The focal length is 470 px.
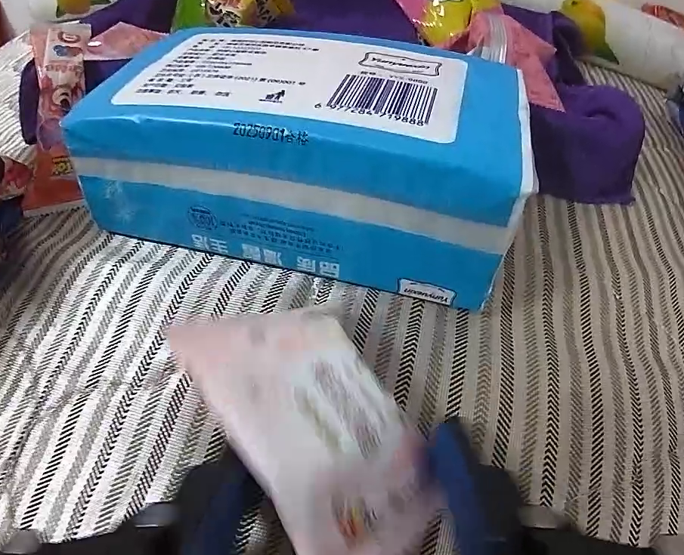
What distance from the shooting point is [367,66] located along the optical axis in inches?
5.87

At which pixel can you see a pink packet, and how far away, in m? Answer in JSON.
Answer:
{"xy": [301, 390], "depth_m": 0.111}

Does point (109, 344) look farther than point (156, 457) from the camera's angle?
Yes

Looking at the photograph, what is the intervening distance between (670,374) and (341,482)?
130 mm

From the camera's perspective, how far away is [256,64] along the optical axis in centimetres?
15.0

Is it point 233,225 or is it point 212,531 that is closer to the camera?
point 212,531

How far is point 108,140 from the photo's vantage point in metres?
0.139

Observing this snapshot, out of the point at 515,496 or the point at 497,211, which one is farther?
the point at 497,211

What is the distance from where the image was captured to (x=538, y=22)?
29.5 cm

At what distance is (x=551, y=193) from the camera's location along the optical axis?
0.204m

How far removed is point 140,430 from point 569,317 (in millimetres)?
151

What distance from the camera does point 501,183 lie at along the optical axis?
11.6 centimetres

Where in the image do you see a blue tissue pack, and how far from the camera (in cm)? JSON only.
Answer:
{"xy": [301, 149], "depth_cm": 12.6}

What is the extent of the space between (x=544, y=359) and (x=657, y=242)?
4.25 inches

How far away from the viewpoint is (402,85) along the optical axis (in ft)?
0.460

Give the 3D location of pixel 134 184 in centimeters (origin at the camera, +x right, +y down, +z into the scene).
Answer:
(-7.3, -3.4, 15.1)

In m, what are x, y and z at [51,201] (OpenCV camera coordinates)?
(-0.138, -0.038, 0.189)

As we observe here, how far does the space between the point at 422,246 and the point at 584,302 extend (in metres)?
0.075

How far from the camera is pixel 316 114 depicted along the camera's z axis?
0.418ft
